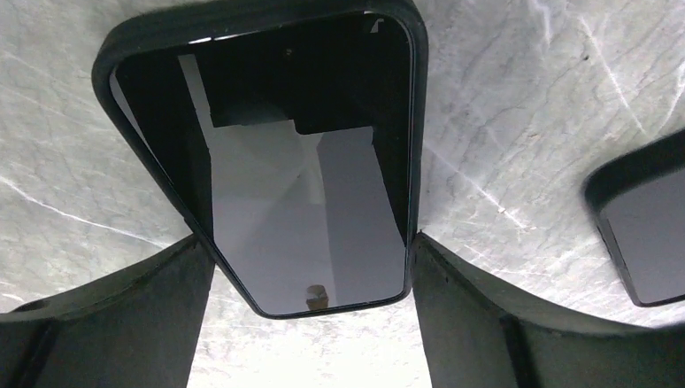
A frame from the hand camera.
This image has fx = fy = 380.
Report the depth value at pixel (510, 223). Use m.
0.167 m

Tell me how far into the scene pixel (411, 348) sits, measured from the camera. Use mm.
287 mm

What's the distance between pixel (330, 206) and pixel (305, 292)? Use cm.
6.3 cm

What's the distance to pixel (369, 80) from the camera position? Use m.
0.094 m

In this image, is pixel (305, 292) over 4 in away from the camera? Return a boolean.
True

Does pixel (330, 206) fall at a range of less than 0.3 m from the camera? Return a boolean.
True

